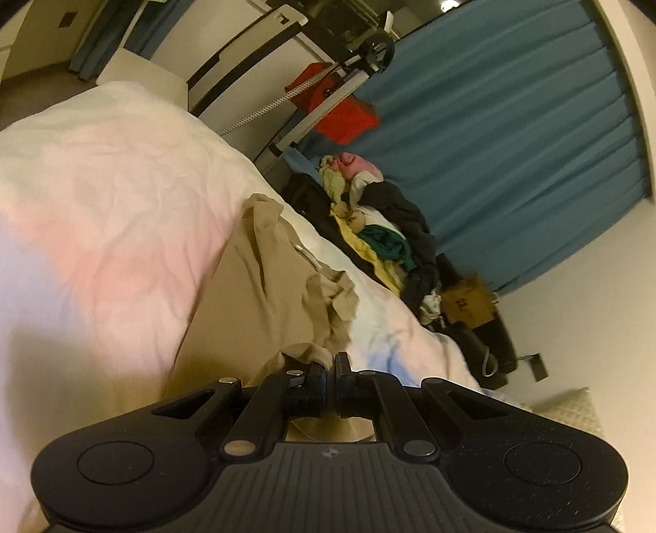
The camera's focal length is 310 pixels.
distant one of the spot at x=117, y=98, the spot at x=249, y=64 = spot at x=249, y=64
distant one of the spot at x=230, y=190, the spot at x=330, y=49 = spot at x=330, y=49
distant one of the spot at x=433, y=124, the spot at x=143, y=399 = spot at x=433, y=124
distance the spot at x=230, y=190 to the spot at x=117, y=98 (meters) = 0.25
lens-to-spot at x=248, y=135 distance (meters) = 1.37
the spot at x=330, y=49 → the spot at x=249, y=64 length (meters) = 0.70
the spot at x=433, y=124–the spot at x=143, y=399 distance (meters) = 1.61
